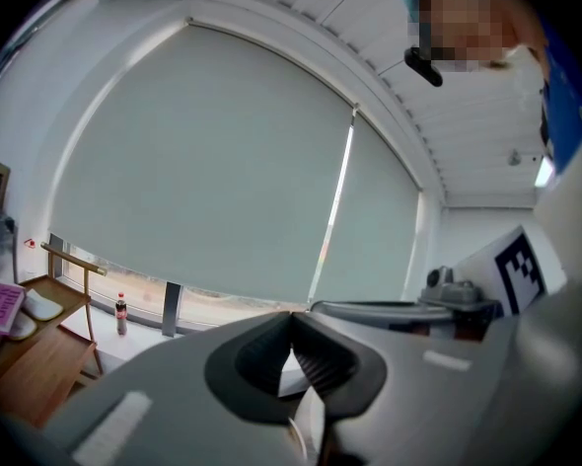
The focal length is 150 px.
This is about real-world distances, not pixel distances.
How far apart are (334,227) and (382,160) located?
1058 mm

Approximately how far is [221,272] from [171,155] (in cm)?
66.3

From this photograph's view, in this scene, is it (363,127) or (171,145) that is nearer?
(171,145)

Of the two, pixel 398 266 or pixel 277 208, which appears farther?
pixel 398 266

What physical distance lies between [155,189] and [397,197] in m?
2.163

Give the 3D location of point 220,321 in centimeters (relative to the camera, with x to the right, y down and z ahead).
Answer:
(-48.1, 60.2, 86.3)

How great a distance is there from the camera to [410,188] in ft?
5.832

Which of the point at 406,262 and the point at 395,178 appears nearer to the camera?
the point at 395,178

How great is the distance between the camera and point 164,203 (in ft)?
1.907

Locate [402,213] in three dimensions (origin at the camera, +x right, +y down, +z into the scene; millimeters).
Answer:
(1418, -252, 1630)

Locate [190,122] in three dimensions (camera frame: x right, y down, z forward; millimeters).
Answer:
(-538, -602, 609)

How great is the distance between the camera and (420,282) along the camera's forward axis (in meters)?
1.642

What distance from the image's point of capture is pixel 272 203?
84.3cm

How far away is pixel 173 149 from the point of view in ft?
1.913

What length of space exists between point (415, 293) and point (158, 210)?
110.12 inches

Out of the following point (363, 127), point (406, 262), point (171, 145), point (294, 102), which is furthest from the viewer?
point (406, 262)

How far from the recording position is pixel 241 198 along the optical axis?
76.0 cm

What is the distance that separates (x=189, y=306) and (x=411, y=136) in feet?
8.946

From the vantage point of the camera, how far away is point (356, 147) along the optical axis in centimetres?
118.3

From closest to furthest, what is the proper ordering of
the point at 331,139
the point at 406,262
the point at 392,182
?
the point at 331,139 < the point at 392,182 < the point at 406,262

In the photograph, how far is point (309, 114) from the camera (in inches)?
37.42

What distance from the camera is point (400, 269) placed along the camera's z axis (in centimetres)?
165.2

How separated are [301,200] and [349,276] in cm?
74.4
